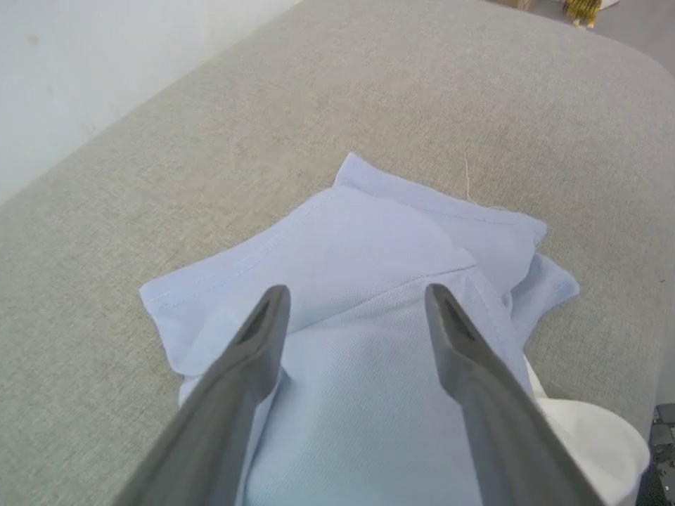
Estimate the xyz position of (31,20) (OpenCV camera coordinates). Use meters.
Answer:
(-0.300, -0.228, 0.340)

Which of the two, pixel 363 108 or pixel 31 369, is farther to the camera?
pixel 363 108

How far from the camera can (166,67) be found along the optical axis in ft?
1.565

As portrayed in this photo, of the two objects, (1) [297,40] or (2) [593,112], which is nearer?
(2) [593,112]

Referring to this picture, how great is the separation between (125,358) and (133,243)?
0.269 ft

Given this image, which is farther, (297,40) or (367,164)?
(297,40)

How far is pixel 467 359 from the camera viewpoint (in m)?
0.075

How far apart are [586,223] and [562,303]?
77 mm

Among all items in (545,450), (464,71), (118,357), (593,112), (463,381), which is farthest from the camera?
(464,71)

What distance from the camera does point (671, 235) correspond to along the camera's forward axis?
0.792 ft

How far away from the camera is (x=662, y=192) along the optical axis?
0.259 m

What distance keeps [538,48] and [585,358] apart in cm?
36.1

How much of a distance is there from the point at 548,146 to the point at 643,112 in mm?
131

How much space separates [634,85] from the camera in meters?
0.327

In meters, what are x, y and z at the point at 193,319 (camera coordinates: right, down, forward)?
(-0.079, 0.037, 0.199)

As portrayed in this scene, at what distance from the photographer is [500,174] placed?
0.873 feet

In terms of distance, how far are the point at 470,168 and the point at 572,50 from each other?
253 millimetres

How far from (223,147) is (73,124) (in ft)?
0.846

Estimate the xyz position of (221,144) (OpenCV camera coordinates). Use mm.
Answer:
(-99, -92, 301)

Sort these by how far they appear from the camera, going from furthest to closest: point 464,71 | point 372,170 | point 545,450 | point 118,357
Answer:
1. point 464,71
2. point 372,170
3. point 118,357
4. point 545,450

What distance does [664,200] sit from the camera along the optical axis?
25.6 cm

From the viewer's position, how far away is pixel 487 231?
222mm

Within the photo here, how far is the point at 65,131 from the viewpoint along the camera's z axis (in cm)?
42.2
